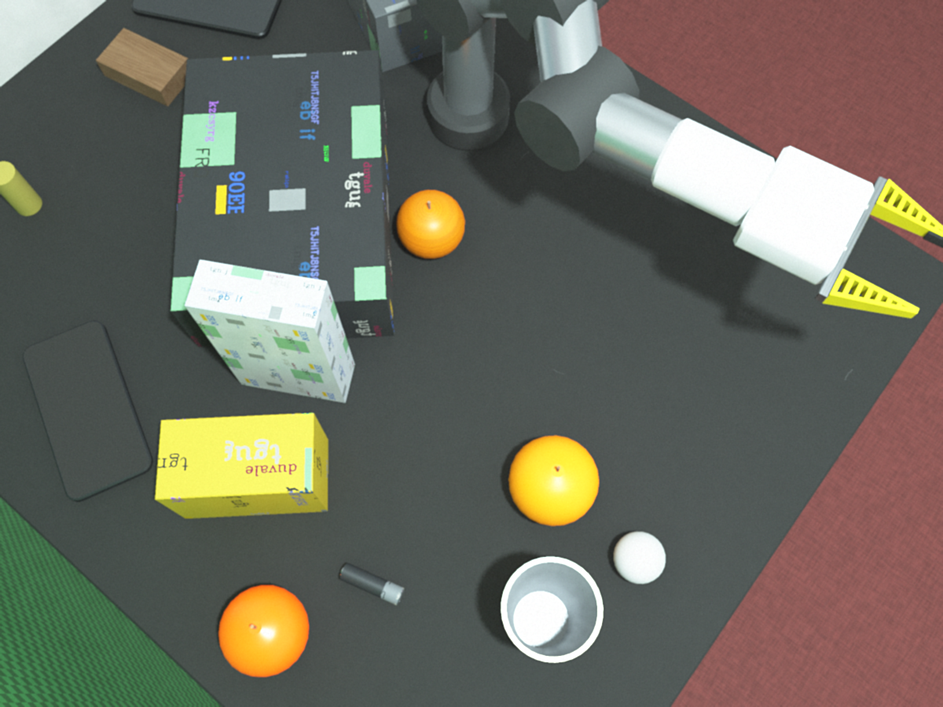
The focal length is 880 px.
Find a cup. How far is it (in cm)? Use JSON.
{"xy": [552, 609], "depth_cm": 69.1}
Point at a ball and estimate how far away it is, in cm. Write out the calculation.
Position in the image: (639, 558)
Opposite edges: (614, 557), (665, 557)
Span in pixels = 665 - 614 = 51 px
Physical span ≈ 3.9 cm
Distance = focal length · physical span / span in pixels = 880 · 3.9 / 51 = 67.3 cm
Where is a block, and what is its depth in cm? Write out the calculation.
Position in the image: (144, 67)
Opposite edges: (132, 89), (155, 42)
Span in pixels = √((155 - 132)² + (89 - 42)²) = 52 px
Physical span ≈ 5.1 cm
Distance = focal length · physical span / span in pixels = 880 · 5.1 / 52 = 86.3 cm
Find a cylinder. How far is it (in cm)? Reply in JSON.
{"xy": [18, 191], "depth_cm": 78.7}
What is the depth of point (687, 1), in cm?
193.1
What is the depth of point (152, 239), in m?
0.812
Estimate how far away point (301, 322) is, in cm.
60.1
